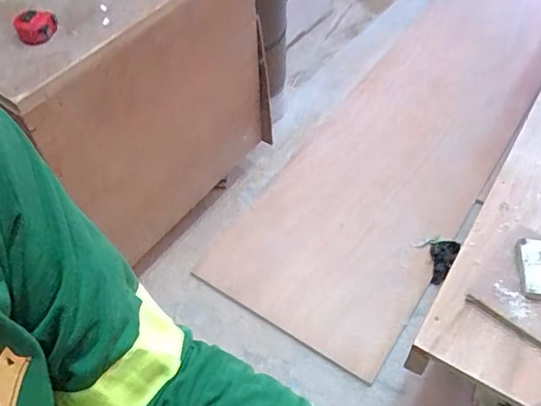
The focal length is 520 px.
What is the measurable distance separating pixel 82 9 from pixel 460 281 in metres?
0.911

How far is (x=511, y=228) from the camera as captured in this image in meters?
1.000

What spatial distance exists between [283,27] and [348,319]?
954mm

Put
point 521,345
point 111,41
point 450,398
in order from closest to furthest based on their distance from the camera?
point 521,345 → point 111,41 → point 450,398

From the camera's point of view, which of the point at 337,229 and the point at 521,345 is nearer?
the point at 521,345

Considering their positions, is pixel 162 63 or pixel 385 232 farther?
pixel 385 232

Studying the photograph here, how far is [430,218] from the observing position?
1.690 m

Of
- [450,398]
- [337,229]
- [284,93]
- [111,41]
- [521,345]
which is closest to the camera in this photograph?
[521,345]

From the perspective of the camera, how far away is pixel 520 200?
104.3cm

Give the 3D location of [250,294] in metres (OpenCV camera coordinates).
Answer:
(-0.058, 0.268, 1.515)

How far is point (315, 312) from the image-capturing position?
57.82 inches

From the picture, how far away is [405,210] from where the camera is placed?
1.699 meters

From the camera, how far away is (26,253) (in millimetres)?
280

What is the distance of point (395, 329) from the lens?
1.423 meters

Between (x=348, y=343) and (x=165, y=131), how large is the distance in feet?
2.376

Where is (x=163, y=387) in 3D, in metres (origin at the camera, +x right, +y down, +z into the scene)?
(-0.075, 0.130, 0.363)

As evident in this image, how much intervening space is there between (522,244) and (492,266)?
67 millimetres

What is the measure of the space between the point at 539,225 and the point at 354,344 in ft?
1.949

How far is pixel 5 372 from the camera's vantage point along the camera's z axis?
0.829 feet

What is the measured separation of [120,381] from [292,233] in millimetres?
1339

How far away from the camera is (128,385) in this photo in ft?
1.106

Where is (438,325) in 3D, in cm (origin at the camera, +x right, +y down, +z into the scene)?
(28.6, 20.9, 87.2)
